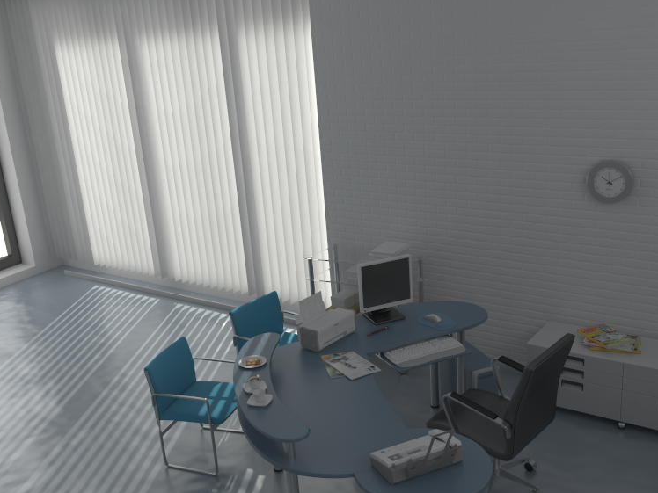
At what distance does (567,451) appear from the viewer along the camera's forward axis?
16.0 ft

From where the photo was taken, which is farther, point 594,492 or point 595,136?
point 595,136

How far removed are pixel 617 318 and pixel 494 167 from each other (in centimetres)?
132

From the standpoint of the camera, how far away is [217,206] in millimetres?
7321

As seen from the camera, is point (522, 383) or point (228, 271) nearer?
point (522, 383)

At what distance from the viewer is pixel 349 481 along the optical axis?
4.71m

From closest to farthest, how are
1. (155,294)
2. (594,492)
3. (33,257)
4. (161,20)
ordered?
(594,492) → (161,20) → (155,294) → (33,257)

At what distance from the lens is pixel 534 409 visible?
423cm

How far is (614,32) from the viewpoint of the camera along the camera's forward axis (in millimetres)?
4868

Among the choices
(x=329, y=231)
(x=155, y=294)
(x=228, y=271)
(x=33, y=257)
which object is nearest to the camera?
(x=329, y=231)

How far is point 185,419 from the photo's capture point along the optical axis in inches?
189

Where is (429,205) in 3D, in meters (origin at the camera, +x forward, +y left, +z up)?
(5.94, -0.75, 0.31)

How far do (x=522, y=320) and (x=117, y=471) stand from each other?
10.00 ft

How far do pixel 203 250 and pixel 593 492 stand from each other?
442 centimetres

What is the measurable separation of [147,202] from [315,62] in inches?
105

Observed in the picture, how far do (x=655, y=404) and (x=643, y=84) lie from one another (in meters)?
1.95

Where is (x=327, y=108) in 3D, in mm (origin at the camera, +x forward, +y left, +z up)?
(6217, 14, 1088)

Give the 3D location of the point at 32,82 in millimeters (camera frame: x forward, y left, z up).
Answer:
(8445, 3251, 1803)

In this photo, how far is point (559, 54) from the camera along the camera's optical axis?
5089 mm

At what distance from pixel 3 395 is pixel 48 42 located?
3.83 metres

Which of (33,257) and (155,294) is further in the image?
(33,257)

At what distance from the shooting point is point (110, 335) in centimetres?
713

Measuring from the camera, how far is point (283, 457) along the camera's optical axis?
3639mm
